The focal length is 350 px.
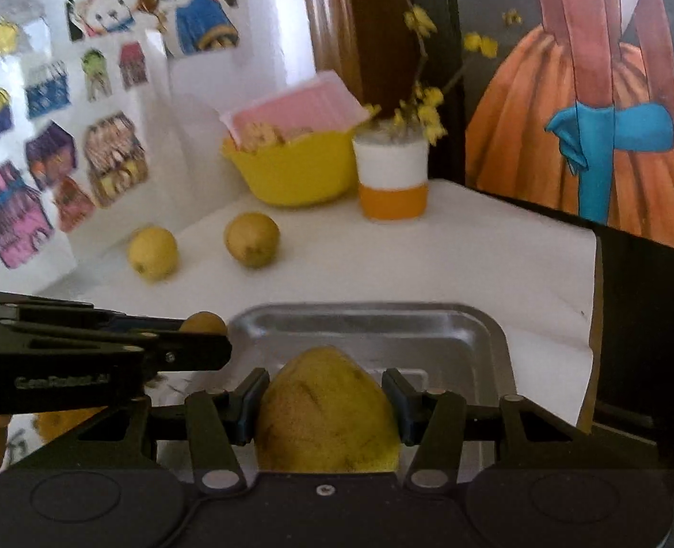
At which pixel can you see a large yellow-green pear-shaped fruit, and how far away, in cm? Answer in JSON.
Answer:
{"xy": [326, 414], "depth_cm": 9.7}

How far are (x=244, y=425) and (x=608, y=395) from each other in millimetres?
967

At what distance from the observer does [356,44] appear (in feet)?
1.45

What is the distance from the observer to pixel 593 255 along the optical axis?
31.0cm

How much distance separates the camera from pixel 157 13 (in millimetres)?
318

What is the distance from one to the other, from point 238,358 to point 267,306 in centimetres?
4.8

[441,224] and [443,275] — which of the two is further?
[441,224]

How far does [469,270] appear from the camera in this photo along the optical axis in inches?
12.26

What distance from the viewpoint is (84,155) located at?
308 millimetres

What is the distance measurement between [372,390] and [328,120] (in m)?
0.38

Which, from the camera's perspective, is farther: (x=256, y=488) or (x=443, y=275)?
(x=443, y=275)

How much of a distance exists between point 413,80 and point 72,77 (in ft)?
1.85

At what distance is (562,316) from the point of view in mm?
247

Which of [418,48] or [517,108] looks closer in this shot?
[517,108]

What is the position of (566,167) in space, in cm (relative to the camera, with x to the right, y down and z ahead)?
(41.6, -19.7, 52.8)

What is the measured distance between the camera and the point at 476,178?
0.66 m

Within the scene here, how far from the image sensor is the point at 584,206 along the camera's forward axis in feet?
1.76

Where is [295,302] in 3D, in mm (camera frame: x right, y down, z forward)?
(-35, 24, 300)
